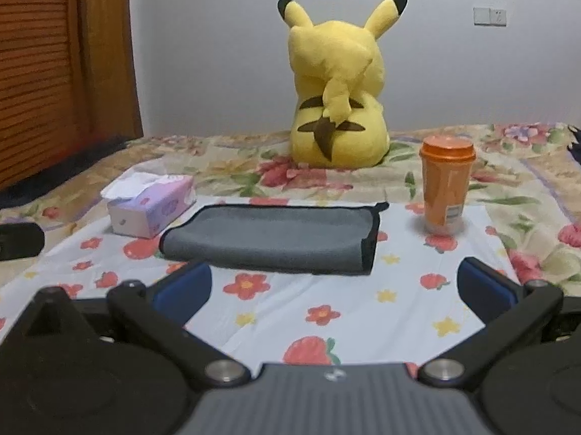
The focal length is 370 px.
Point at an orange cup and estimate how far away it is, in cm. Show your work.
Pixel: (448, 158)
Endpoints: (423, 180), (467, 189)
Size in pixels = sqrt((467 - 423)^2 + (189 - 180)^2) = 45 px
True size: about 6.4 cm
Depth = focal length * true size / size in pixels = 370 * 6.4 / 45 = 52.6 cm
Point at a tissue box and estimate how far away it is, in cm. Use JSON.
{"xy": [145, 215], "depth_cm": 52.5}
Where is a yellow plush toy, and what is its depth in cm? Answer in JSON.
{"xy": [335, 60], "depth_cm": 78.9}
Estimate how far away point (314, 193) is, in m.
0.750
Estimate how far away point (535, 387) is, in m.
0.046
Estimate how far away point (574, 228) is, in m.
0.544
